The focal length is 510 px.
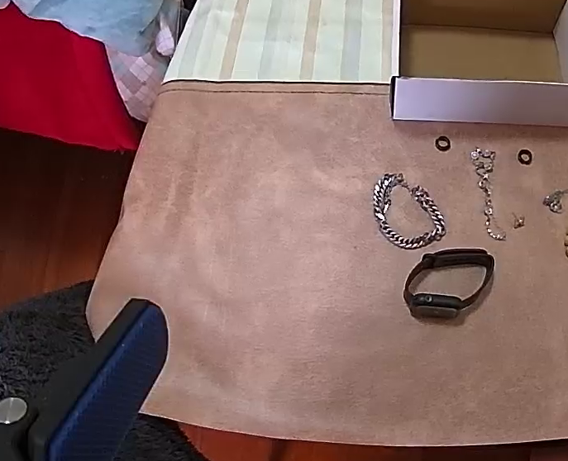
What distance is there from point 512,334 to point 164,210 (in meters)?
0.315

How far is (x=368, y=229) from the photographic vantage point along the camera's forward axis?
41.7 centimetres

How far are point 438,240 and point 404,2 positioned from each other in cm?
23.3

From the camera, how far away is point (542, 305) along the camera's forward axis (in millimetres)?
371

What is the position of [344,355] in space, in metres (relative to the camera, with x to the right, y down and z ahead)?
(0.045, 0.099, 0.389)

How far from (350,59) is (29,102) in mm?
530

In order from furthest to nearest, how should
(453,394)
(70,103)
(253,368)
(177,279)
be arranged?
1. (70,103)
2. (177,279)
3. (253,368)
4. (453,394)

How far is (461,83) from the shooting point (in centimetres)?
37.1

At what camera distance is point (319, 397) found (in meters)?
0.381

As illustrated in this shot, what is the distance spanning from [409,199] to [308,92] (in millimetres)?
142

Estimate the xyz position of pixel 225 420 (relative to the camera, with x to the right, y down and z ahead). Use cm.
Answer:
(-5.1, 15.2, 38.6)

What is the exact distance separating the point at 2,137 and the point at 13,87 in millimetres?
445

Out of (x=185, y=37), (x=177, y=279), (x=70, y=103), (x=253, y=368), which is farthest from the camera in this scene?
(x=70, y=103)

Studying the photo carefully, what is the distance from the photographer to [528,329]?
1.209 feet

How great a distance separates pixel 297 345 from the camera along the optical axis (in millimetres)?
397

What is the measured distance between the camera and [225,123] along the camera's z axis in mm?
470

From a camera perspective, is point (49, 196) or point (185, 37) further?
point (49, 196)

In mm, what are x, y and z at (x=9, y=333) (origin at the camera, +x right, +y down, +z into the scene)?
(-225, 90, 365)

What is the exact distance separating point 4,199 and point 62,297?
0.707 m

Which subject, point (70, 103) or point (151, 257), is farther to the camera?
point (70, 103)

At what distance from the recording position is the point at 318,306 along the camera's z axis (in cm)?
40.4

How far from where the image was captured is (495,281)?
385mm

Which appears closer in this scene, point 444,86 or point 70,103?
point 444,86
